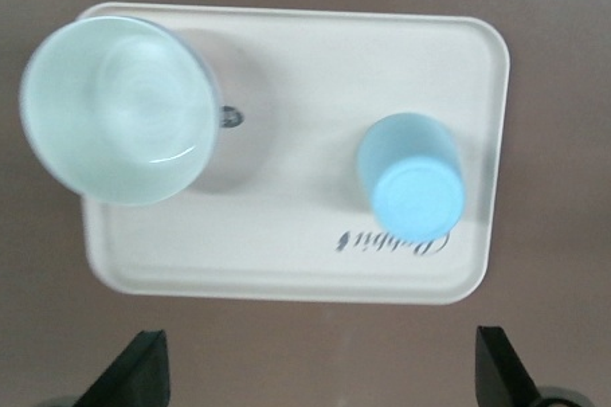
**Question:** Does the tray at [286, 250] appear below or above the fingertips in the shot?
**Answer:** Above

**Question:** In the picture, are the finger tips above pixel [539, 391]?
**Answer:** Yes

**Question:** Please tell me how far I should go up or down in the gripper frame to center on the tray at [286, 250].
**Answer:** Down 44 millimeters

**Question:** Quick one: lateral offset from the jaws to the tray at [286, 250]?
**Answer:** Left 45 millimeters

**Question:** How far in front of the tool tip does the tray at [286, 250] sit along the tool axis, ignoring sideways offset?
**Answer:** 238 millimeters

